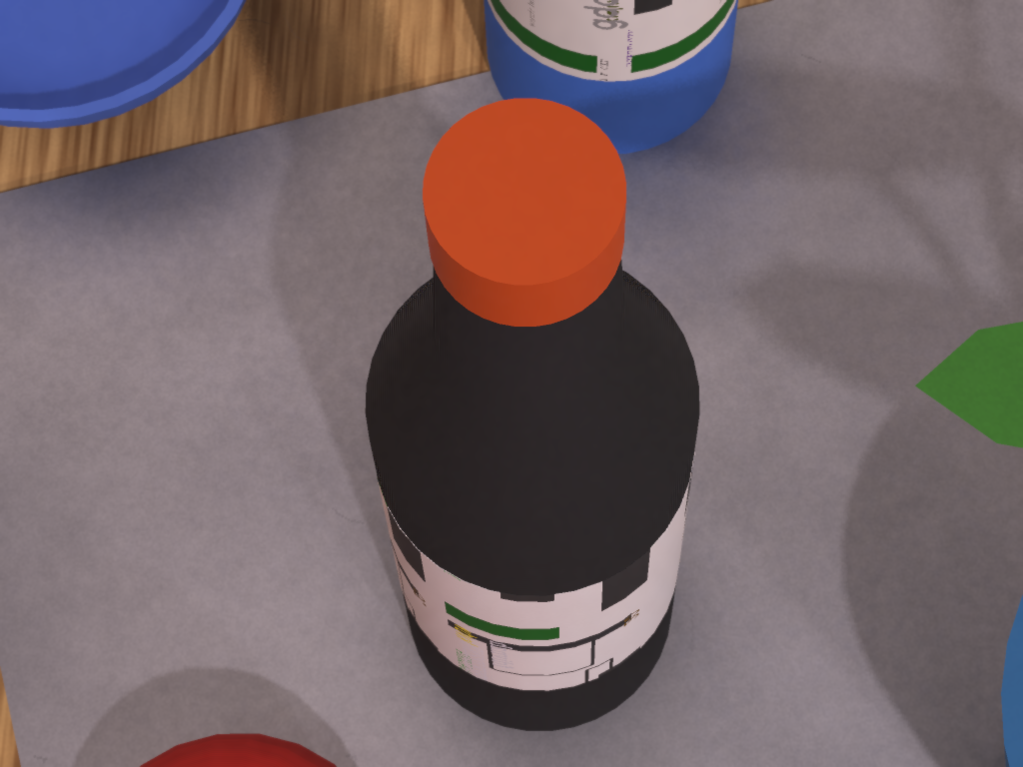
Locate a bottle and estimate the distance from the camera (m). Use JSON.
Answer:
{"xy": [532, 427], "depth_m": 0.448}

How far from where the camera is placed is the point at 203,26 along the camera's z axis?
2.150ft

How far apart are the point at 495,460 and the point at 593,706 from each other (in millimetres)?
151

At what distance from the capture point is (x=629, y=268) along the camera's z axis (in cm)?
64.4

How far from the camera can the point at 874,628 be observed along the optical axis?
0.613 metres

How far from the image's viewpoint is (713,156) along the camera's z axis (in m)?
0.653

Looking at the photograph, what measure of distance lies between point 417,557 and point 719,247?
0.165 meters

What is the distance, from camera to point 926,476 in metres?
0.625

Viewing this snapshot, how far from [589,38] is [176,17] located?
121 millimetres

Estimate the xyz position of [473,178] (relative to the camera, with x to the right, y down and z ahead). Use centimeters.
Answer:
(-0.6, -3.0, 40.0)

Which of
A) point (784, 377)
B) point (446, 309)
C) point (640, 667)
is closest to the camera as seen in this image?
point (446, 309)

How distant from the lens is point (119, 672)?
613mm

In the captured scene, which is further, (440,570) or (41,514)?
(41,514)

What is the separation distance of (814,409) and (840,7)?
0.105 m

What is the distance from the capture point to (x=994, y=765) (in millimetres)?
602

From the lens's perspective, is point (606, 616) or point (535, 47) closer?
point (606, 616)

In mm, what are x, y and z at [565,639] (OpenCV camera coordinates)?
(11, 50, 531)

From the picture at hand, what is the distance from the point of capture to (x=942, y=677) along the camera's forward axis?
609mm
